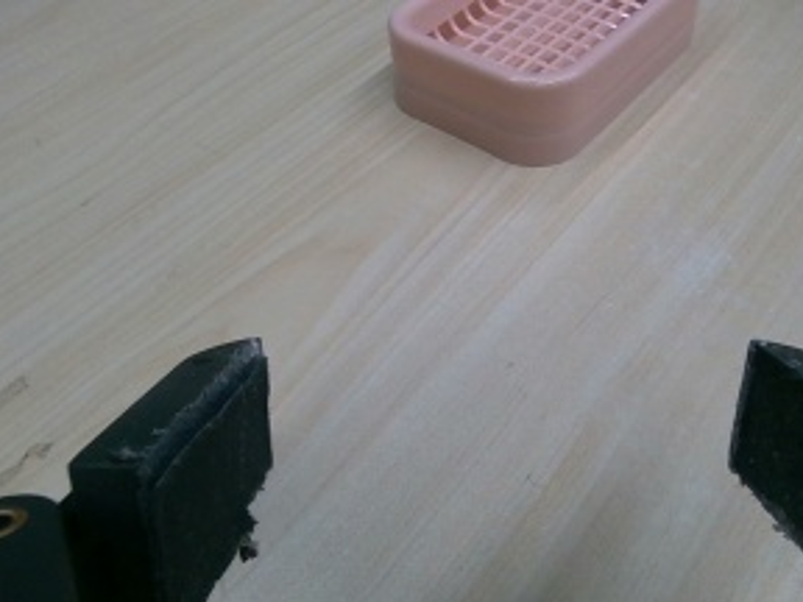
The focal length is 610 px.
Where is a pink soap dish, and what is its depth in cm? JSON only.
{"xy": [500, 90], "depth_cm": 21.0}
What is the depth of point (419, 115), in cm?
24.6
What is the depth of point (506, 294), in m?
0.197
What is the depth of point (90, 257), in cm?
21.7
